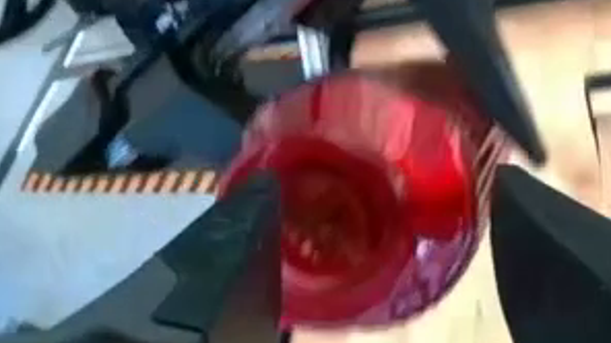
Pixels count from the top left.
[request] What is the Euclidean distance between point (531, 34) and point (83, 230), in millimetres?
[reply] 1591 mm
[request] In this picture, how far from the camera is point (164, 63), in millimetres?
[reply] 189 mm
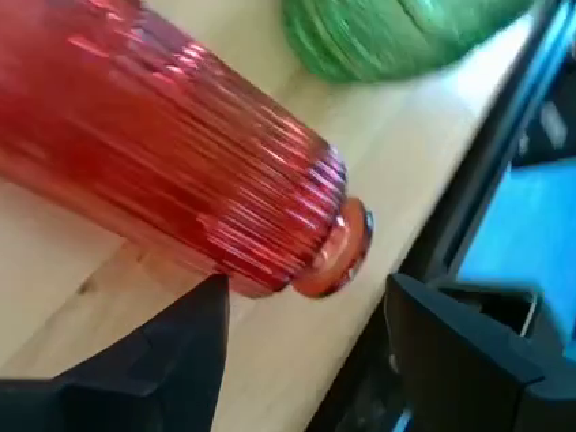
[request] What is the Euclidean distance between point (380, 240) and point (365, 45), in millimetres?
[reply] 86 mm
[request] In this picture, how far from the camera is point (380, 240), in millimetres?
[reply] 197 mm
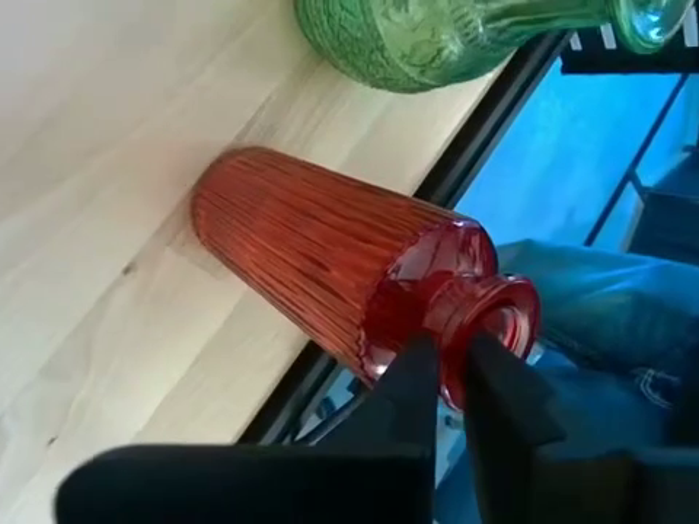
[request] What is the Euclidean distance between point (680, 141) and point (258, 195), in millimetres?
[reply] 2610 mm
[request] In this picture, how far from the camera is point (93, 376), in millimetres?
[reply] 188 mm
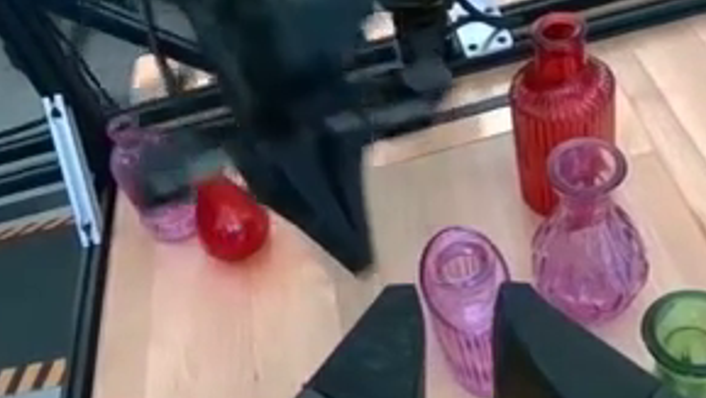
[request] What is the Euclidean distance between point (147, 37) and point (580, 274), in millimetres?
[reply] 491 mm
[request] In this picture, how far from the camera is point (699, 357), in millimetres?
[reply] 286 mm
